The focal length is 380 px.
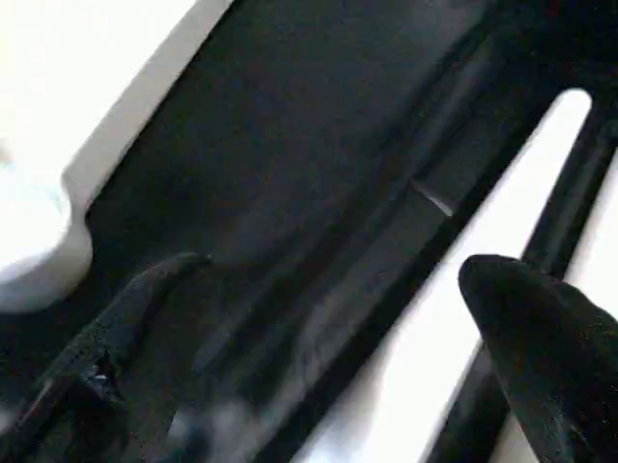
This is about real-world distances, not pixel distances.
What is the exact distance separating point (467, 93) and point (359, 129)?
0.344 ft

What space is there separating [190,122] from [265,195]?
73 mm

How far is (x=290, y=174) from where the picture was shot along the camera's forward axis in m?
0.23

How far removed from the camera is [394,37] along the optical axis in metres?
0.33

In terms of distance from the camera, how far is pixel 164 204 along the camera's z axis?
208mm

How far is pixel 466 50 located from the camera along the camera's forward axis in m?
0.33

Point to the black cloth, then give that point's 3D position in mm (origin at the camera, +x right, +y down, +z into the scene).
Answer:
[289,174], at (-13, -37, 230)

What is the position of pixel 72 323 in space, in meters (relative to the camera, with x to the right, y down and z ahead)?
(-0.108, 0.041, 0.172)

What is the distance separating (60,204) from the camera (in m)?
0.17

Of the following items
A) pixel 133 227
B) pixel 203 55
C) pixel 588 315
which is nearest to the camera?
pixel 588 315

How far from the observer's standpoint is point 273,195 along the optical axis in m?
0.22

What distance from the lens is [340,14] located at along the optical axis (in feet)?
1.08

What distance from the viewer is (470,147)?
260 millimetres

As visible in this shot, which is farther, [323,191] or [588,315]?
[323,191]

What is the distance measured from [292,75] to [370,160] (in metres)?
0.09

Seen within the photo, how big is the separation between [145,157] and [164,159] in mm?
11

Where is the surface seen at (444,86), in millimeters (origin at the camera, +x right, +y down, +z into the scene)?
(105, -117, 296)

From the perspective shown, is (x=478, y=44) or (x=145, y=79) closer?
(x=145, y=79)
